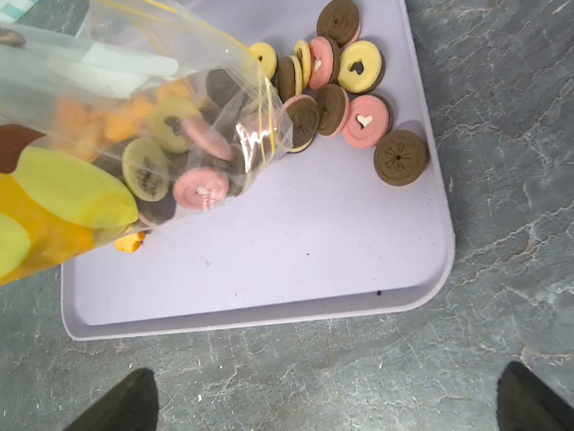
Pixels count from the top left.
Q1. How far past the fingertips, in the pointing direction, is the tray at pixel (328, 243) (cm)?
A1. 12.7

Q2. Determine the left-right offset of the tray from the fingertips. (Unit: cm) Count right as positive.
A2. 0.3

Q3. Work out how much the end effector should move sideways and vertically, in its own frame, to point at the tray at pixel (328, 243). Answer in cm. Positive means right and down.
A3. (0.3, 3.6)

